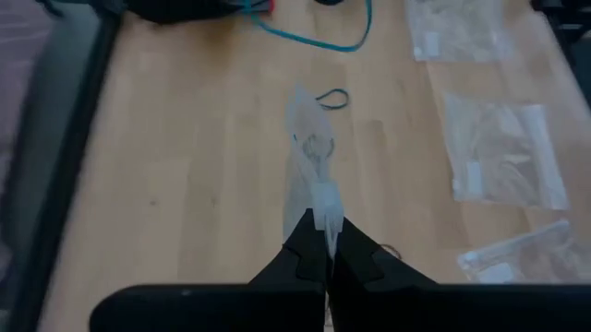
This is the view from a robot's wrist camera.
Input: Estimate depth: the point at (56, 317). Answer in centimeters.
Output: 30 cm
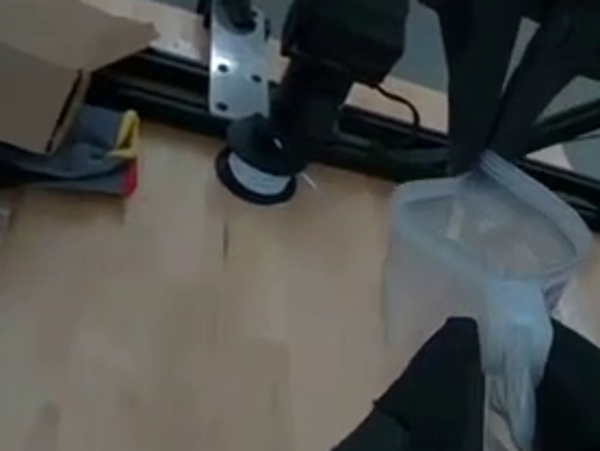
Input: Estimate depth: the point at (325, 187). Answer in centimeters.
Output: 61 cm
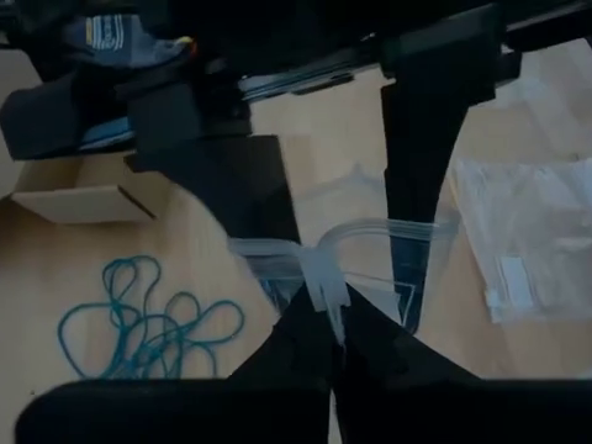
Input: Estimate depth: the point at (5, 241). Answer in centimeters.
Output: 35 cm
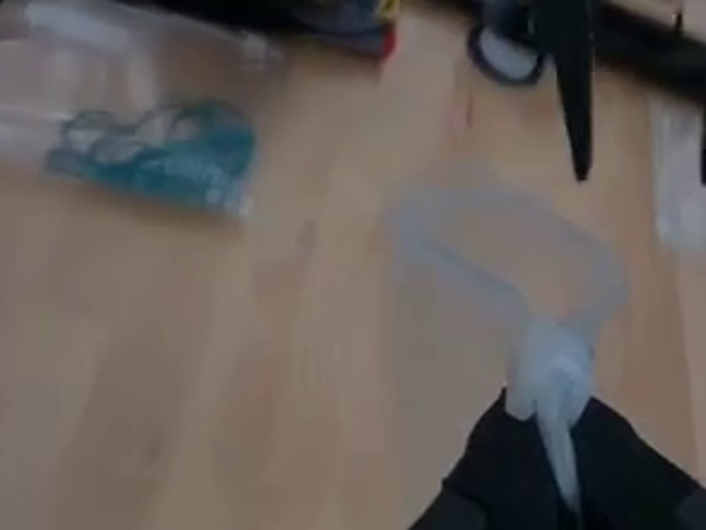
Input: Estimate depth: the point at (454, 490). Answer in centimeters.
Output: 7 cm
